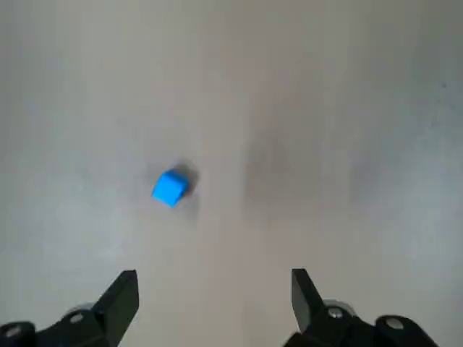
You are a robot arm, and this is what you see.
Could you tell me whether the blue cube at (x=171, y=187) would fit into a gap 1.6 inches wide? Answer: Yes
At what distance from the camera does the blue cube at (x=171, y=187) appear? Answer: 21.7 centimeters
